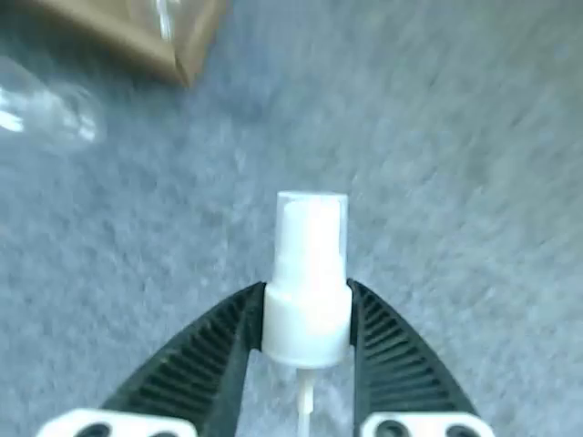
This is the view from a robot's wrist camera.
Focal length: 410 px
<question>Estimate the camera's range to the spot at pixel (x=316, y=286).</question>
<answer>The depth of the spot at pixel (x=316, y=286) is 11.5 cm.</answer>
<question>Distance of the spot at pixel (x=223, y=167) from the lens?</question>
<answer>Looking through the camera, the spot at pixel (x=223, y=167) is about 25.7 cm away.</answer>
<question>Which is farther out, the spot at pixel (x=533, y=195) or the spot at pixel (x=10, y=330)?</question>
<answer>Looking at the spot at pixel (x=533, y=195) and the spot at pixel (x=10, y=330), the one further back is the spot at pixel (x=533, y=195).</answer>
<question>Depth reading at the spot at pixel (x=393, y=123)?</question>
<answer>The spot at pixel (x=393, y=123) sits 27.0 cm from the camera.</answer>
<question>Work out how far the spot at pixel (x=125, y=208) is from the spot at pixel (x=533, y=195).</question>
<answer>The segment joining the spot at pixel (x=125, y=208) and the spot at pixel (x=533, y=195) has a length of 26.7 cm.</answer>
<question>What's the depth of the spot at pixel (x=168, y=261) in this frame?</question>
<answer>Seen from the camera, the spot at pixel (x=168, y=261) lies at a depth of 25.2 cm.</answer>
